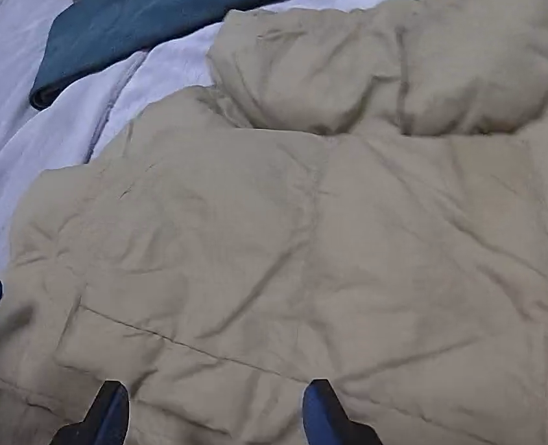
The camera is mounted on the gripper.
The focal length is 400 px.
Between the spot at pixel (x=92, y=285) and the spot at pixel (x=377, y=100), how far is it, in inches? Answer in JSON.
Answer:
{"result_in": 7.5}
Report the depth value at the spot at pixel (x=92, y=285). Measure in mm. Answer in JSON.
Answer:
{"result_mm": 215}
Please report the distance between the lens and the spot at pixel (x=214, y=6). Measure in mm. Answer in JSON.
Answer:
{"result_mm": 395}
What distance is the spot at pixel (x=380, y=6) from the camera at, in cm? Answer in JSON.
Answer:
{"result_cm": 22.9}
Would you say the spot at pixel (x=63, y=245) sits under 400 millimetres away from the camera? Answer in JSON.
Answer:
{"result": true}
